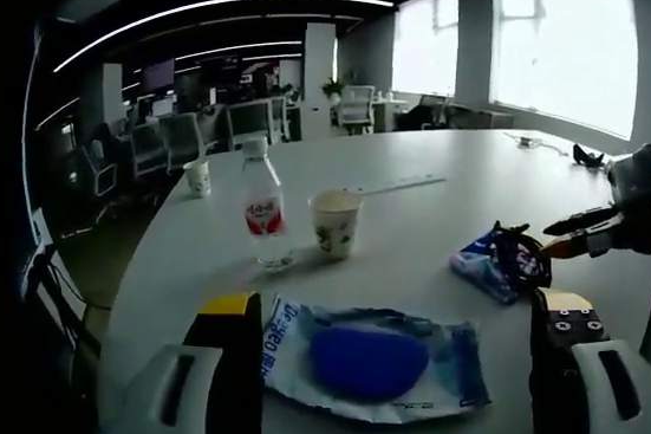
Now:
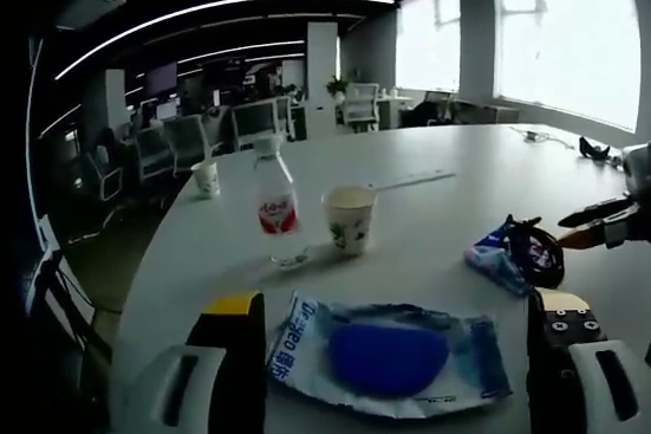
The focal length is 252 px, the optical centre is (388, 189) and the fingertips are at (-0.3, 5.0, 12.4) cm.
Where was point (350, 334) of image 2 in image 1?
[331, 337]
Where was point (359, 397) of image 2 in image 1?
[337, 401]
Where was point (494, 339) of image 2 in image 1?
[476, 348]
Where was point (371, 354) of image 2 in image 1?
[351, 358]
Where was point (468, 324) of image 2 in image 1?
[449, 331]
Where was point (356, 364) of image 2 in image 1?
[336, 368]
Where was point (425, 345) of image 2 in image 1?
[406, 351]
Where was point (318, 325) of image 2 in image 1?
[300, 327]
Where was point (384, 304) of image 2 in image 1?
[366, 308]
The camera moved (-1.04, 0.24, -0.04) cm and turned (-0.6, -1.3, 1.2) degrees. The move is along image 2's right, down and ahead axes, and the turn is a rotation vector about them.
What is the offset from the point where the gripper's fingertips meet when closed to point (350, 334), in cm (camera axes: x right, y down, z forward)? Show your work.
Match in image 1: (331, 337)
Lens distortion: too large to triangulate
Estimated depth ≈ 21.2 cm
Right of the camera ≈ -3.7 cm
Down from the camera ≈ 14.0 cm
Offset = (right, down, depth) - fingertips = (-3.7, 14.0, 21.2) - (-0.3, 5.0, 12.4) = (-3.4, 9.0, 8.8) cm
Would the fingertips close on that exact spot? no
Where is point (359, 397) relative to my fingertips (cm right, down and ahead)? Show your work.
Match in image 1: (337, 401)
Lens distortion: too large to triangulate
Estimated depth ≈ 14.9 cm
Right of the camera ≈ -2.3 cm
Down from the camera ≈ 16.7 cm
Offset = (right, down, depth) - fingertips = (-2.3, 16.7, 14.9) - (-0.3, 5.0, 12.4) = (-2.0, 11.7, 2.5) cm
Would the fingertips close on that exact spot? no
